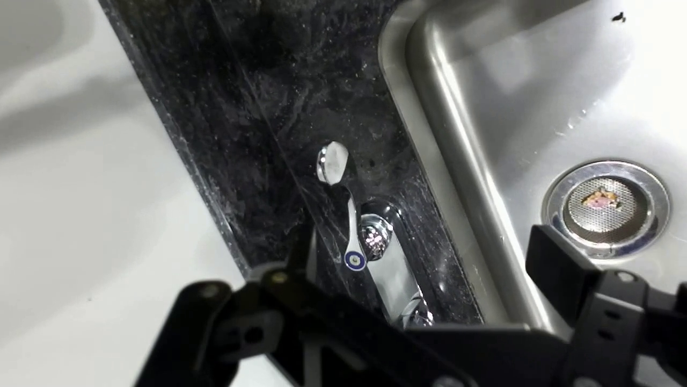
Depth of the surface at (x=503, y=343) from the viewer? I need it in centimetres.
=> It's about 9.1 centimetres away.
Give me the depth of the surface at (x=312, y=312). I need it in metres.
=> 0.092 metres from the camera.
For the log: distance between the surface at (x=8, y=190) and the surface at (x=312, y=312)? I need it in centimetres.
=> About 18.9 centimetres.
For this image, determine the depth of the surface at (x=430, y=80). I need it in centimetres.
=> 40.3 centimetres from the camera.
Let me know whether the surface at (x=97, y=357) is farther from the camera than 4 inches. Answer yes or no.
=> yes
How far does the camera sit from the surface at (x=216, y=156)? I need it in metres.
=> Close to 0.302 metres.
